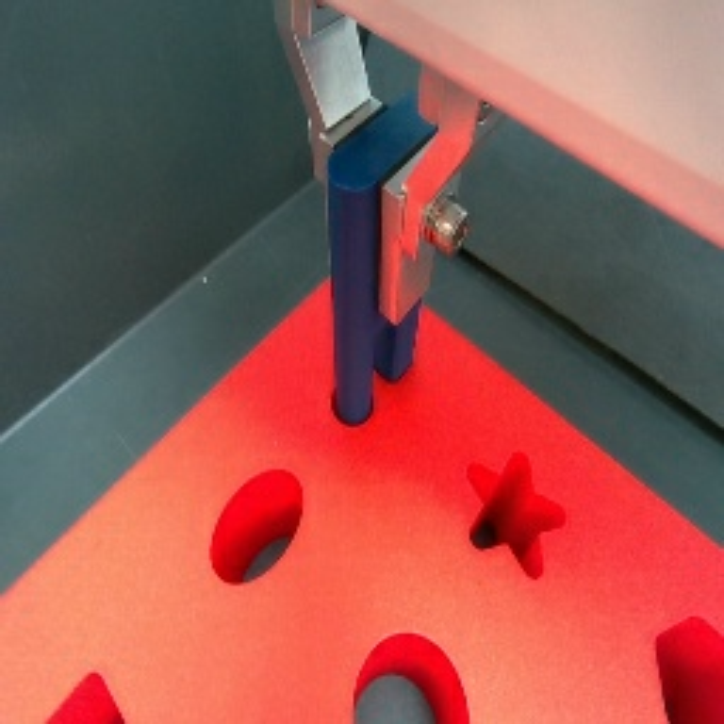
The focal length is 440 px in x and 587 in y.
camera to point (702, 374) distance pls
Answer in cm. Leave out the unit. -> 23.7
does point (518, 326) sit further than 50 centimeters away from the lens
Answer yes or no. -> no
Distance between point (417, 442) and point (304, 46) please
Answer in cm. Leave out the unit. -> 11.4
How far away does point (530, 414) sit from the point where this was shot? Answer in cm. Leave out the unit. -> 18.6
Distance of point (702, 374) relative to point (530, 414)? Answer in cm. Leave out the unit. -> 12.6
